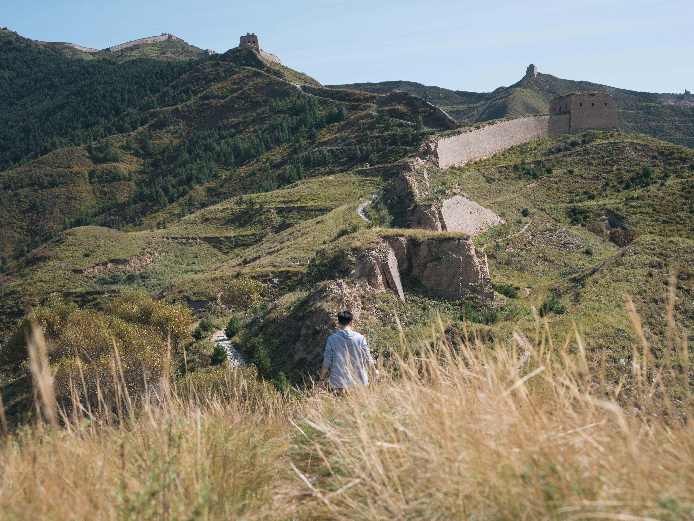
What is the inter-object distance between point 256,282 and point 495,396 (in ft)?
94.5

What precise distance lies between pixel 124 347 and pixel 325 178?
4424 cm

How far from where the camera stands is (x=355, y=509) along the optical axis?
2685mm

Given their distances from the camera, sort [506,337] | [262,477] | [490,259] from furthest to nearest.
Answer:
[490,259] > [506,337] > [262,477]

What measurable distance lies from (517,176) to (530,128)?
36.4 ft

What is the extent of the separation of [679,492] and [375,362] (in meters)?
4.56

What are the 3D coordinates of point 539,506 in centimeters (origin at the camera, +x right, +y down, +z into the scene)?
(82, 104, 206)

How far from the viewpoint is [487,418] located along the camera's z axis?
8.66 ft

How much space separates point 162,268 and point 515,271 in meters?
34.3

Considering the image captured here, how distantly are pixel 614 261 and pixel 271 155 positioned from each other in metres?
66.2

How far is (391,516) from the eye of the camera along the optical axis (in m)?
2.46

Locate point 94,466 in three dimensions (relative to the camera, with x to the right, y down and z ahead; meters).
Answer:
(-1.46, 1.20, 2.88)

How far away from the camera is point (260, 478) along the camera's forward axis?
3140 millimetres

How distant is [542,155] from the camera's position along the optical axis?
46.1 metres

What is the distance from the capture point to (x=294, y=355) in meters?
15.5

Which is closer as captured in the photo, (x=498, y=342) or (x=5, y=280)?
(x=498, y=342)

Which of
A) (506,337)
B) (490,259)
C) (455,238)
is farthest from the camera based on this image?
(490,259)

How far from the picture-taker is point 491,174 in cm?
4177

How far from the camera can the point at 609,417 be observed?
121 inches

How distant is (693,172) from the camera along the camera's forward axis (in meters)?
39.7

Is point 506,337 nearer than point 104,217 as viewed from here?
Yes

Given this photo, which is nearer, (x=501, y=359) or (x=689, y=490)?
(x=689, y=490)

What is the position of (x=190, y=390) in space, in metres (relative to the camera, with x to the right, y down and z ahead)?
(-2.07, 1.72, 6.54)
